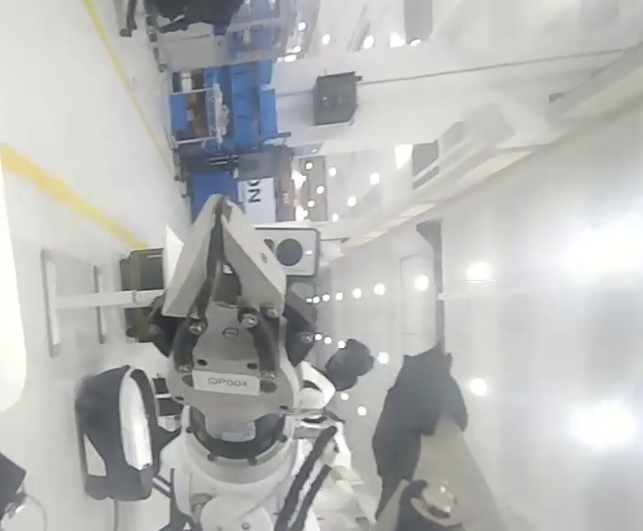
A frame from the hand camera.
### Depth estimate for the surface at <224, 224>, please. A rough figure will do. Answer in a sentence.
The depth is 18cm.

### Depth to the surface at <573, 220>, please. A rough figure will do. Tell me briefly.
Somewhere near 527cm.

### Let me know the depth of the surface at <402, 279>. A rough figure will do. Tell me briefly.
729cm, roughly.

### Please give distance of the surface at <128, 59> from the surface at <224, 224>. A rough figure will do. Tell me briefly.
roughly 445cm

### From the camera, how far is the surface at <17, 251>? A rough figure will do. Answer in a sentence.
It's roughly 159cm from the lens.

